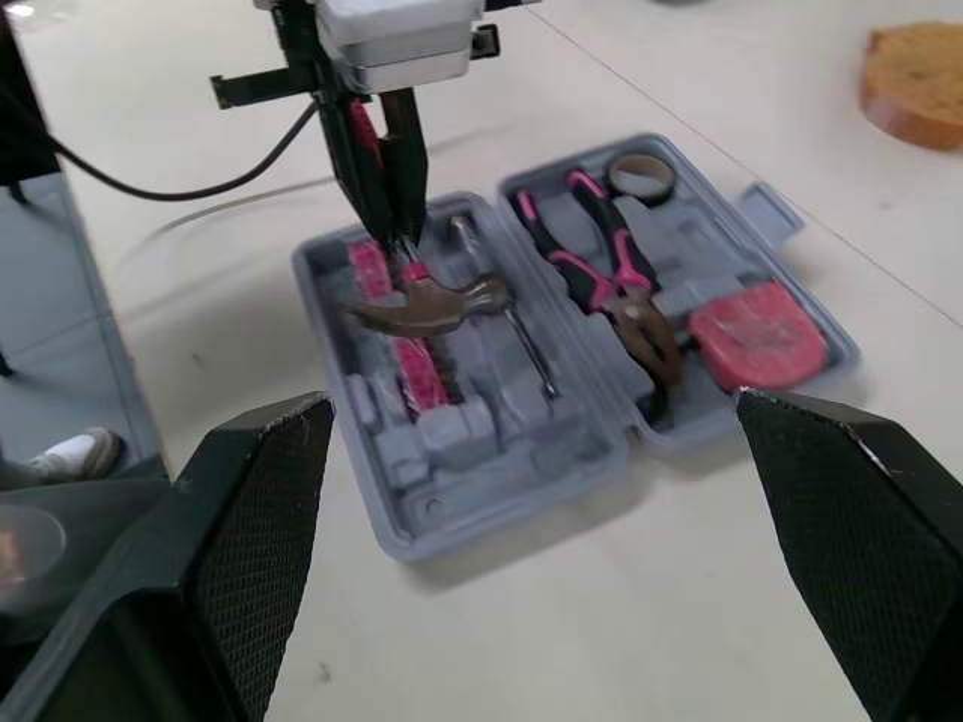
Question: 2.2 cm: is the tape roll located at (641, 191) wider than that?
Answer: yep

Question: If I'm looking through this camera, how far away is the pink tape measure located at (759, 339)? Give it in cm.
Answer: Depth: 29.0 cm.

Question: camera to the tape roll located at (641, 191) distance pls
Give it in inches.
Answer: The camera is 14.3 in from the tape roll located at (641, 191).

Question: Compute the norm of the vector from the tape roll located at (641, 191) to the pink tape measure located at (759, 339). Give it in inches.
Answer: It's about 5.0 in.

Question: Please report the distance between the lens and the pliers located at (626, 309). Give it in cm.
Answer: Approximately 31.2 cm.

